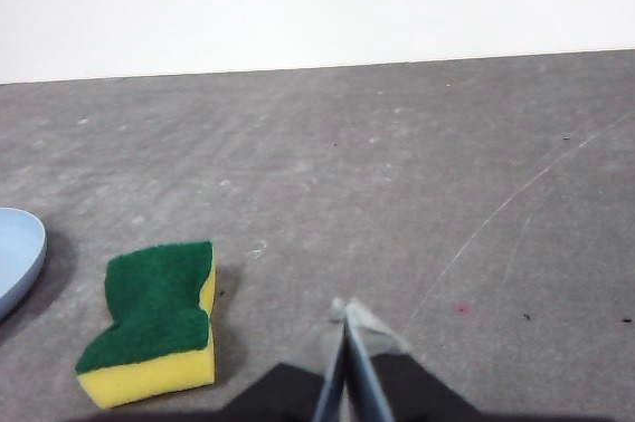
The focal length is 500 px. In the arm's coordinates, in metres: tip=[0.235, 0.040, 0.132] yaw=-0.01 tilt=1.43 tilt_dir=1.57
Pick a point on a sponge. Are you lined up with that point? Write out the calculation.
Sponge: at (154, 351)
Spot straight below the gripper: below the image
Offset right in the image ≈ -0.106 m
Offset up in the image ≈ 0.102 m
Image right, in the arm's axes = (cos(yaw), sin(yaw)) = (cos(-0.01), sin(-0.01)) = (1.000, -0.010)
Image up, in the arm's axes = (-sin(yaw), cos(yaw)) = (0.010, 1.000)
Move = offset right × image right + offset up × image up = -0.106 × (1.000, -0.010) + 0.102 × (0.010, 1.000) = (-0.105, 0.103) m
Goal = tip + move = (0.235, 0.040) + (-0.105, 0.103) = (0.130, 0.143) m
Length of the move = √((-0.105)² + 0.103²) = 0.147 m
Lined up (within 0.02 m)? 0.147 ≥ 0.02, so no
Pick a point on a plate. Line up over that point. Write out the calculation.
Plate: at (13, 237)
Spot straight below the gripper: below the image
Offset right in the image ≈ -0.280 m
Offset up in the image ≈ 0.260 m
Image right, in the arm's axes = (cos(yaw), sin(yaw)) = (cos(-0.01), sin(-0.01)) = (1.000, -0.010)
Image up, in the arm's axes = (-sin(yaw), cos(yaw)) = (0.010, 1.000)
Move = offset right × image right + offset up × image up = -0.280 × (1.000, -0.010) + 0.260 × (0.010, 1.000) = (-0.277, 0.263) m
Goal = tip + move = (0.235, 0.040) + (-0.277, 0.263) = (-0.042, 0.303) m
Length of the move = √((-0.277)² + 0.263²) = 0.382 m
Lined up before the move (within 0.02 m)? 0.382 ≥ 0.02, so no
